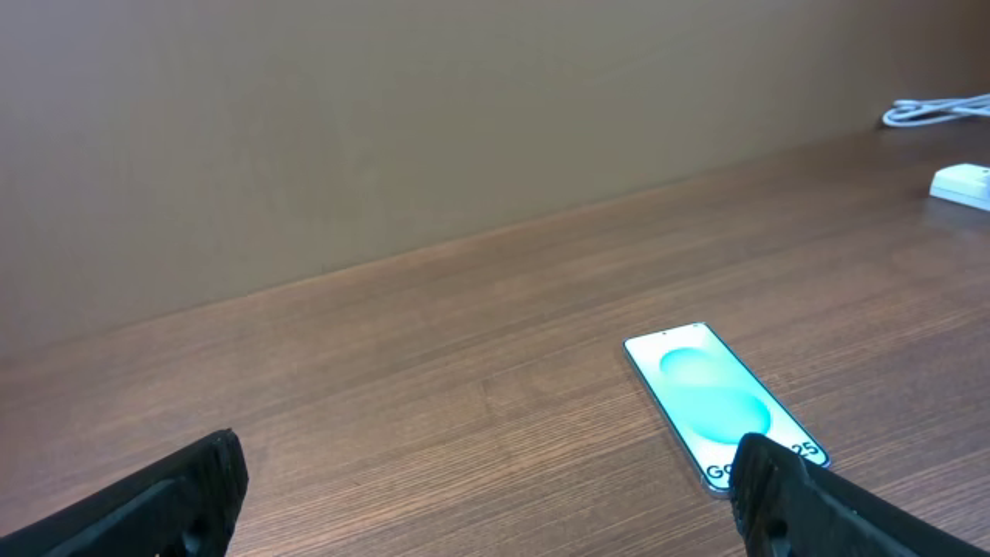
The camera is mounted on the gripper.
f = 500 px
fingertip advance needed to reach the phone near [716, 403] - 18.5cm
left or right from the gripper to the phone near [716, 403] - Right
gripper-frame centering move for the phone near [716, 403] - Right by 14.3cm, down by 14.2cm
